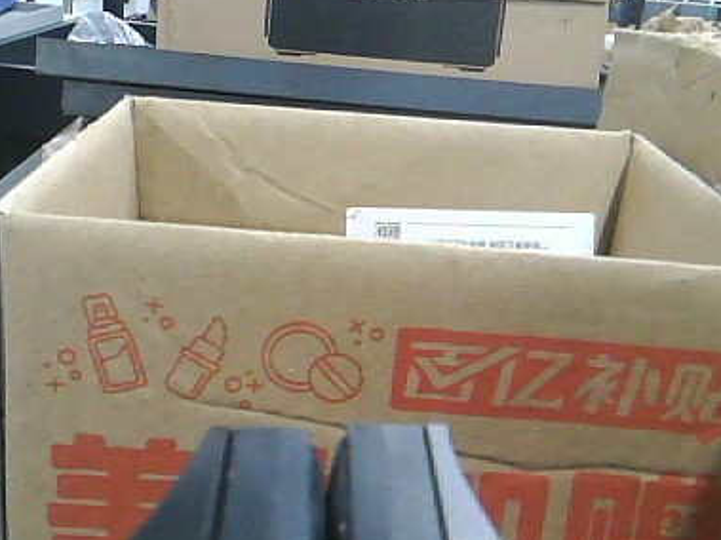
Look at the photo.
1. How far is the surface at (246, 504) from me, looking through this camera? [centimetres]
8.7 cm
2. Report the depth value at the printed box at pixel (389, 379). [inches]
9.4 in
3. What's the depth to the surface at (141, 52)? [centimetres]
85.9 cm
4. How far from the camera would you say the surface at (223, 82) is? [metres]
0.869 m
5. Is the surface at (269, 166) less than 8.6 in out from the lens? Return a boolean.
false
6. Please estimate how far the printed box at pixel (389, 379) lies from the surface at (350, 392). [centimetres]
1.1 cm
